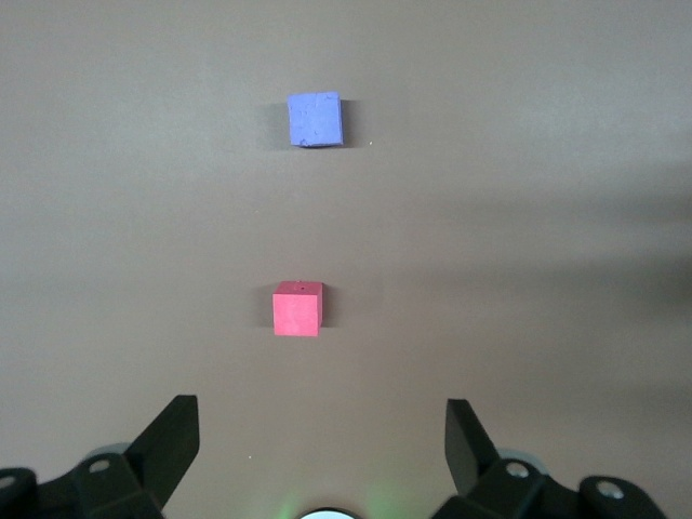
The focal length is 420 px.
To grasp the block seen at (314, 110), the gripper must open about 0.06 m.
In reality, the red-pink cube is 0.06 m wide.
